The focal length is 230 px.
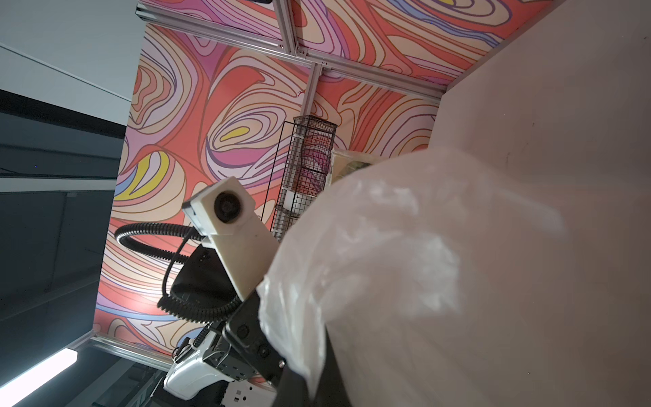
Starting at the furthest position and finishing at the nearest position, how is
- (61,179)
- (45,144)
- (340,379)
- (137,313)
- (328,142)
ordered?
(45,144) > (61,179) > (137,313) > (328,142) > (340,379)

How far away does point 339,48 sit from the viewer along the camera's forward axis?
2.110ft

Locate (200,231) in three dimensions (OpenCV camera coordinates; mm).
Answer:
(-80, 19, 163)

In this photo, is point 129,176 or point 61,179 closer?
point 129,176

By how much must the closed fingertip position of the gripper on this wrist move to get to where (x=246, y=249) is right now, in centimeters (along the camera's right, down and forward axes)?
(-4.9, -1.7, 8.0)

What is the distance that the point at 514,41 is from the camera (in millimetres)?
395

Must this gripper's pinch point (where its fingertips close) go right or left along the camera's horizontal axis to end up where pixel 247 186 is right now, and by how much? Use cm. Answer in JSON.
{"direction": "left", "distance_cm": 21.2}

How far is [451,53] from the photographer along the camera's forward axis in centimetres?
53.1

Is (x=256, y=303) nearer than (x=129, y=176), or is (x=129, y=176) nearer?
(x=256, y=303)

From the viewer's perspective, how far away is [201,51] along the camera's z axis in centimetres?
72.8

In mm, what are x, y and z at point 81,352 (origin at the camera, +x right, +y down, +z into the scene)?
(-735, 447, 723)

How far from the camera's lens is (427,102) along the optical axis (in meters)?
0.699

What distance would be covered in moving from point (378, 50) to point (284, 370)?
2.326 feet

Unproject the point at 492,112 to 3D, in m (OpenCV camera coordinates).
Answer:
(0.322, -0.151, 0.405)

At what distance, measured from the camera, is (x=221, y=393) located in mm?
407

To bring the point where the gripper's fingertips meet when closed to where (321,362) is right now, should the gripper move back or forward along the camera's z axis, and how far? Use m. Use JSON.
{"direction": "back", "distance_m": 0.025}

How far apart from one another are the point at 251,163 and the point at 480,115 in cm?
60.5

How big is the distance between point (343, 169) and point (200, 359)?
0.310 metres

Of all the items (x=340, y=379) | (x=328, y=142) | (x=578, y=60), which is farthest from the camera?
(x=328, y=142)

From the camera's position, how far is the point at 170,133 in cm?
74.5

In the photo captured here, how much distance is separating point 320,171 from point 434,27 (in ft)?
1.368

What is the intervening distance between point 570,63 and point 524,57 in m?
0.100

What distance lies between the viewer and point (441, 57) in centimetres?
55.5

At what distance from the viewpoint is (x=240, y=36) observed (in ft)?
2.282

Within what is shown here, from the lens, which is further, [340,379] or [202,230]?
[202,230]

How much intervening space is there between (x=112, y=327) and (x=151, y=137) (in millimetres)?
627

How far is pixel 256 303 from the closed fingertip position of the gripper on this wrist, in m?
0.071
